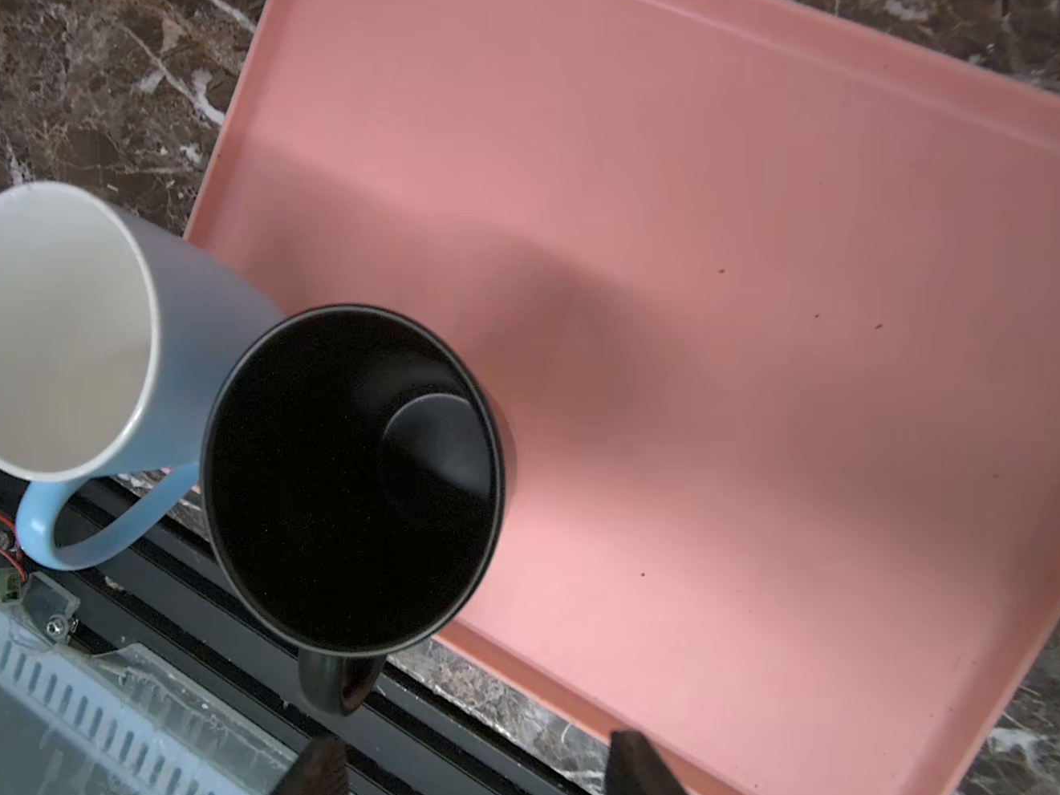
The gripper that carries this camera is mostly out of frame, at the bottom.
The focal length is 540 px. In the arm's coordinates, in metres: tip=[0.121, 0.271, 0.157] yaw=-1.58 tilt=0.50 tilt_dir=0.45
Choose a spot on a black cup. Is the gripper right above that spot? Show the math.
Black cup: pixel (353, 455)
Going straight down, the gripper lands at: (552, 572)
Gap right in the picture: about -0.079 m
Gap up in the picture: about 0.048 m
Picture right, in the arm's axes = (cos(yaw), sin(yaw)) = (cos(-1.58), sin(-1.58)) = (-0.009, -1.000)
Picture up, in the arm's axes = (-sin(yaw), cos(yaw)) = (1.000, -0.009)
Move = gap right * picture right + gap up * picture up = -0.079 * (-0.009, -1.000) + 0.048 * (1.000, -0.009) = (0.049, 0.079) m
New position = tip + move = (0.121, 0.271) + (0.049, 0.079) = (0.170, 0.350) m
Length of the move = sqrt(0.049^2 + 0.079^2) = 0.093 m
Lined up (within 0.02 m)? 0.093 >= 0.02, so no
